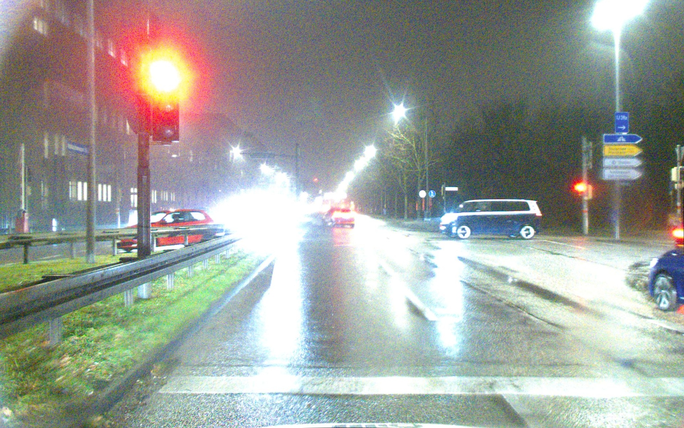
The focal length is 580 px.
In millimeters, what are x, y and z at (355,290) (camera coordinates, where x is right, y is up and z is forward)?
(147, -1468, 11159)

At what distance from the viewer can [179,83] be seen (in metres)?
8.58

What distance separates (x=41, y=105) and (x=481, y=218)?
38.3 m

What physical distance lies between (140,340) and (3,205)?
3628cm

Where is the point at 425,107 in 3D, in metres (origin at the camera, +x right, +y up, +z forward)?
(7.55, 9.55, 55.99)

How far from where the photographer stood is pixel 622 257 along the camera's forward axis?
18.1 metres

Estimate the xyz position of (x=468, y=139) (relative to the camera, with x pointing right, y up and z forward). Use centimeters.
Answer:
(1561, 871, 7425)

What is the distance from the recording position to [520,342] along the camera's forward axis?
6.88 m

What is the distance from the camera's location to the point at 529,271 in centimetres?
1466

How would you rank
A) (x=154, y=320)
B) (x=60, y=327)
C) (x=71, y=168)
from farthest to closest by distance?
(x=71, y=168) → (x=154, y=320) → (x=60, y=327)

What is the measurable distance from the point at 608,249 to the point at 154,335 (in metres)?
19.0

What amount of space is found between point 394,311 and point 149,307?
11.7ft

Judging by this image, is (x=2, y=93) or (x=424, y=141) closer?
(x=2, y=93)

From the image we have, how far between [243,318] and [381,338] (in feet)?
7.08

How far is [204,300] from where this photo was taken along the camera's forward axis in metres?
8.53

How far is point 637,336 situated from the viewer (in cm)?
721

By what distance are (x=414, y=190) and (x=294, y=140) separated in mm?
15334

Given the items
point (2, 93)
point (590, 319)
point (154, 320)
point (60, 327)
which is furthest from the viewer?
point (2, 93)

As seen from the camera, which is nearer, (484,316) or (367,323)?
(367,323)

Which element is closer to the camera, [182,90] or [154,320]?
[154,320]

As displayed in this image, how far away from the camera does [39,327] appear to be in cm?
429

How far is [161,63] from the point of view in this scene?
8669mm

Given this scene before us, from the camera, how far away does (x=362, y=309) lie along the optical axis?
921 centimetres
